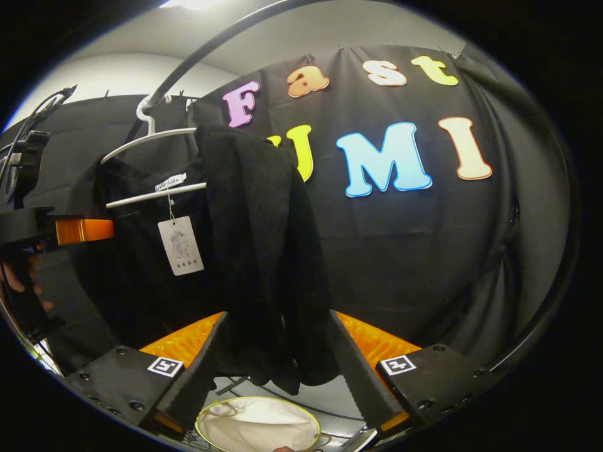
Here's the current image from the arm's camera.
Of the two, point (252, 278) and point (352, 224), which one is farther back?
point (352, 224)

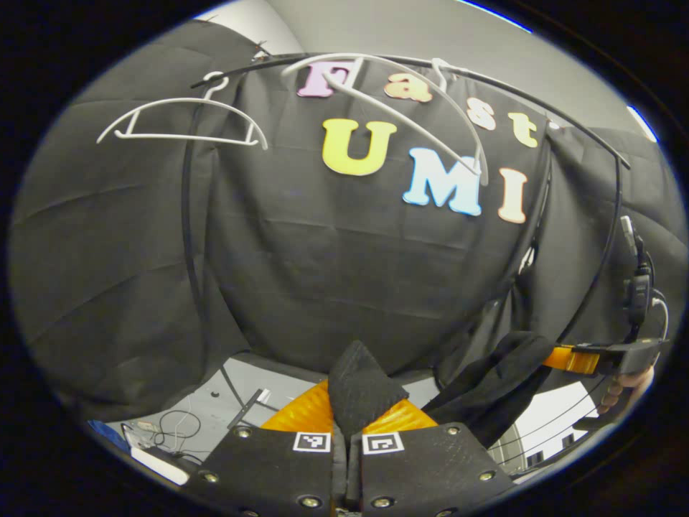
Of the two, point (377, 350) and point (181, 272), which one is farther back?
point (377, 350)

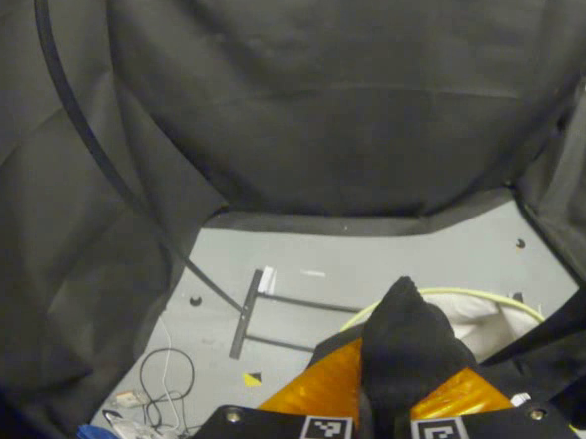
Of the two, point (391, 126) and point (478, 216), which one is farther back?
point (478, 216)

